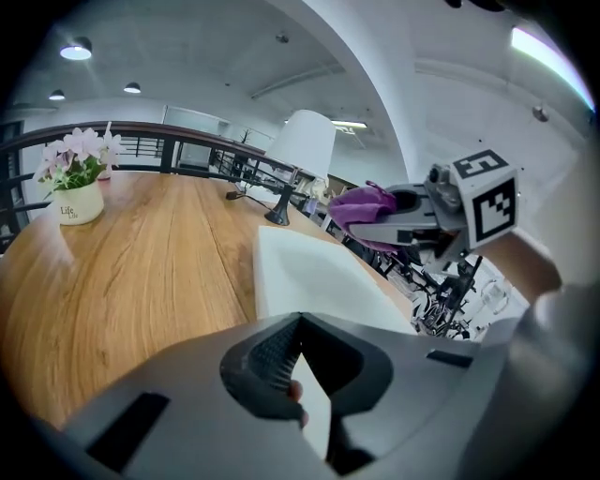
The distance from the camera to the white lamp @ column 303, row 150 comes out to 0.343 meters.
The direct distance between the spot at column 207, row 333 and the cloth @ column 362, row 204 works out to 0.237 meters.
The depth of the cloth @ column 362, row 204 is 0.154 meters.
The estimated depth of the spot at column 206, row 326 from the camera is 0.138 meters.
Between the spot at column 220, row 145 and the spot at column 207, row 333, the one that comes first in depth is the spot at column 207, row 333.
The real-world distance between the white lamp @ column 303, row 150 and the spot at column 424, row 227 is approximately 0.345 meters.
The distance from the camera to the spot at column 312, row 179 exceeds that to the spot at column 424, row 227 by 1.109 meters.
